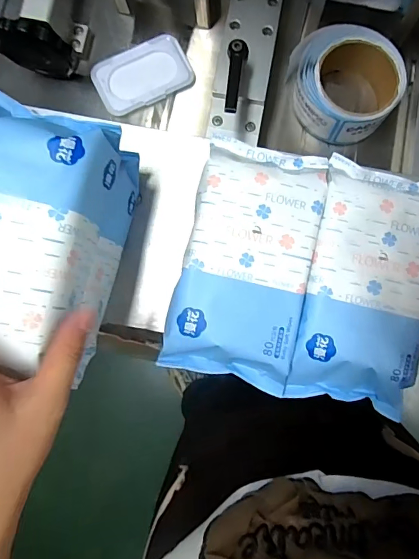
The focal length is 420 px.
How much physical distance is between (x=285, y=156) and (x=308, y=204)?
0.181ft

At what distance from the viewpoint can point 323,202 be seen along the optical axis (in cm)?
31.1

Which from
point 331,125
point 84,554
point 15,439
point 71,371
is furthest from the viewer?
point 84,554

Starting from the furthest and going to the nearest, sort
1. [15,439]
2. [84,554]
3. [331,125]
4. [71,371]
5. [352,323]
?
[84,554] > [331,125] > [352,323] > [71,371] > [15,439]

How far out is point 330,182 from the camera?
1.024 feet

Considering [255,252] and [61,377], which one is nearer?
[61,377]

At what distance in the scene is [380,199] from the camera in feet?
0.999

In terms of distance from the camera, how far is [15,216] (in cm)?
25.7

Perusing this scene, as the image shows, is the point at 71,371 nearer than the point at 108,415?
Yes

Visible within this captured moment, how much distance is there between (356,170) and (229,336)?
0.169m

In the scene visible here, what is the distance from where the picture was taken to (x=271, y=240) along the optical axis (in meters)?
0.306

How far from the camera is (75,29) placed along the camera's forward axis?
16.56 inches

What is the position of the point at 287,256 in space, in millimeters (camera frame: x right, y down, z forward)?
(59, -18, 306)

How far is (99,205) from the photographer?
0.294m

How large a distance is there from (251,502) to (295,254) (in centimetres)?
16.0

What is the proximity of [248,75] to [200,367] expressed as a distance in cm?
26.6

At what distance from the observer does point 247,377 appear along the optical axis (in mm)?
332

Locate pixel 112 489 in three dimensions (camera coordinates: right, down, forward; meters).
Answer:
(-0.162, 0.357, 0.780)

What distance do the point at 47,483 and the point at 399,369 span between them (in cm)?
64.7

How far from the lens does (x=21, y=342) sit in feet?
0.842

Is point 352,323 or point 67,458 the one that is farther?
point 67,458

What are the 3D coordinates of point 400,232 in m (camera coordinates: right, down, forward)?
(0.145, -0.036, 0.303)
